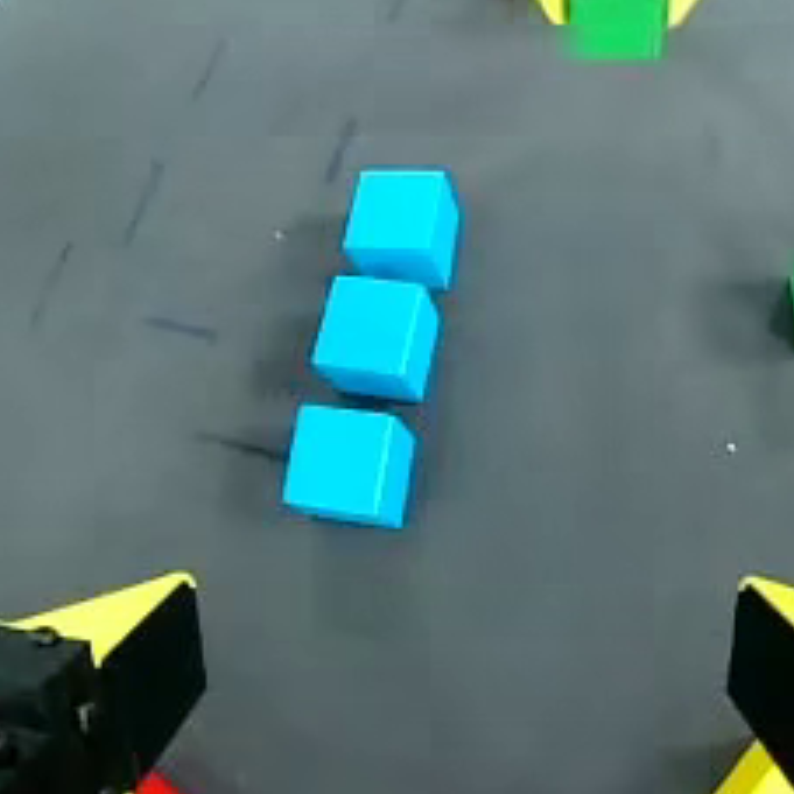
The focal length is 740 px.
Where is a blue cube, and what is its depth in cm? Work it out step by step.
Location: (348, 477)
Opposite edges: (341, 517), (358, 410)
Apparent size = √((358 - 341)² + (517 - 410)²) = 108 px
Physical size ≈ 3.2 cm
Depth = focal length × physical size / apparent size = 740 × 3.2 / 108 = 21.9 cm
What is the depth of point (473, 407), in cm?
23.8
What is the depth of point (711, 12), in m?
0.29
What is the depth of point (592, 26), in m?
0.22
